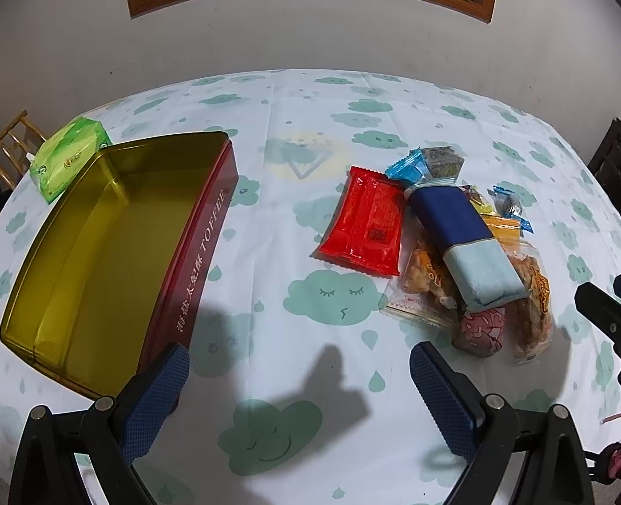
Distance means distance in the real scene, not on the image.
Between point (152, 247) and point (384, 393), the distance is 0.22 m.
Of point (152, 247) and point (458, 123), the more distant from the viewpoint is point (458, 123).
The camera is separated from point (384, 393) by 0.15 m.
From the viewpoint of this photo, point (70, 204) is 0.20 m away.
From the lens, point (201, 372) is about 0.16 m away.
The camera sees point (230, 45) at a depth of 0.86 m.
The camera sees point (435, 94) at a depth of 0.43 m.
